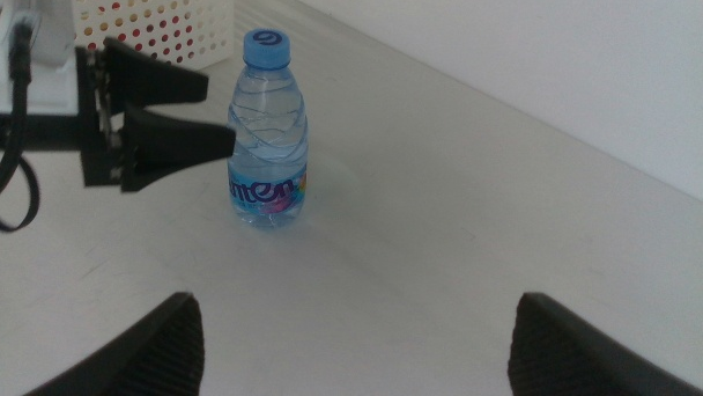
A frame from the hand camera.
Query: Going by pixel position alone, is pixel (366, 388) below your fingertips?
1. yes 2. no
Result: 1.
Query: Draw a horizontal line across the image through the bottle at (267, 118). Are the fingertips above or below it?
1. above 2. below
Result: 2.
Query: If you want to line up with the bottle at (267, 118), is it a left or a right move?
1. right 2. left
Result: 2.
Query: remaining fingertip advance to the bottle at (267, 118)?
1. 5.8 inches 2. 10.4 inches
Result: 2.
